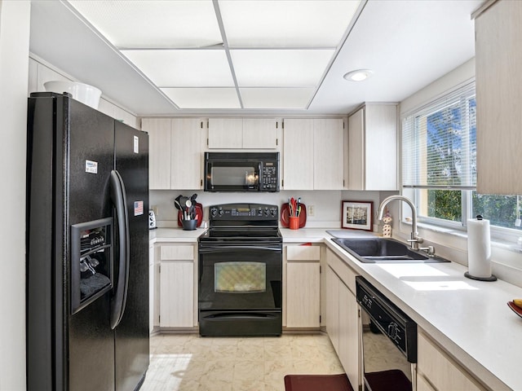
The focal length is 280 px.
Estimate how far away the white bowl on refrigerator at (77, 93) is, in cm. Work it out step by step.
Opposite edges: (44, 82), (99, 102)
Real size ~ 27.4 cm
Apparent size = sqrt((99 - 44)**2 + (102 - 82)**2) = 59 px
Depth = focal length * real size / apparent size = 280 * 27.4 / 59 = 130.0 cm
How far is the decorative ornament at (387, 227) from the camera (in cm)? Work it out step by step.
Opposite edges: (387, 213), (386, 237)
Real size ~ 22.4 cm
Apparent size = sqrt((387 - 386)**2 + (237 - 213)**2) = 24 px
Depth = focal length * real size / apparent size = 280 * 22.4 / 24 = 261.3 cm
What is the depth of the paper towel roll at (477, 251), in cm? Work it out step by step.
Opposite edges: (479, 216), (480, 278)
Real size ~ 30.0 cm
Apparent size = sqrt((480 - 479)**2 + (278 - 216)**2) = 62 px
Depth = focal length * real size / apparent size = 280 * 30.0 / 62 = 135.5 cm
